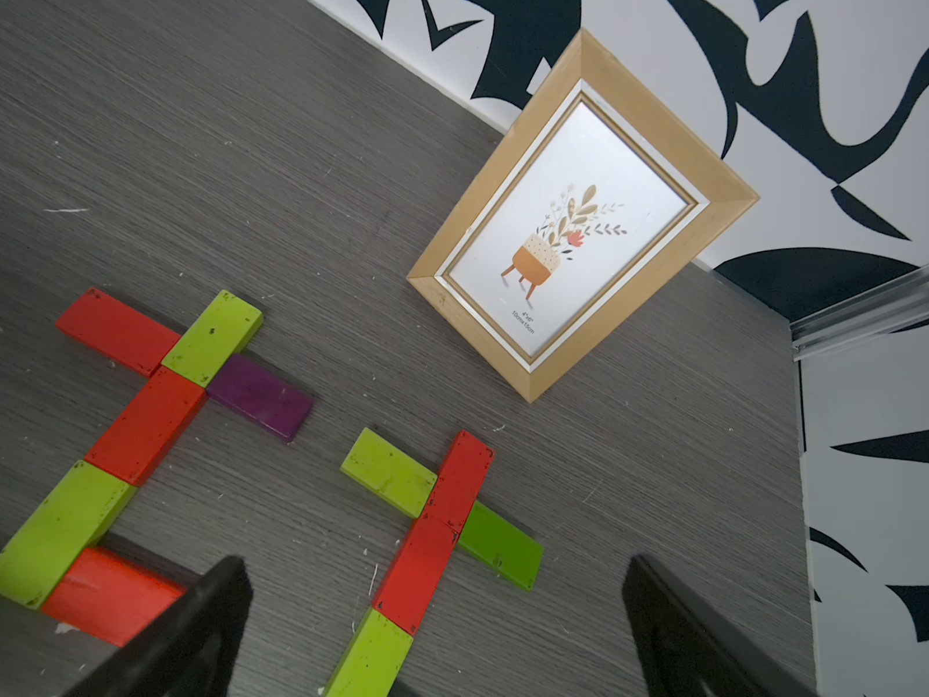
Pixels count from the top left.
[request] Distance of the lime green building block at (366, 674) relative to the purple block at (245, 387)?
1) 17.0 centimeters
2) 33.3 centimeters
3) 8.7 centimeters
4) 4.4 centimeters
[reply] 1)
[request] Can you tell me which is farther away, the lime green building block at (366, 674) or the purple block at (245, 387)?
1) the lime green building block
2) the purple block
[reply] 2)
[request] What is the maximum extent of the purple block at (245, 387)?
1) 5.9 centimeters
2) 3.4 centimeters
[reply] 1)
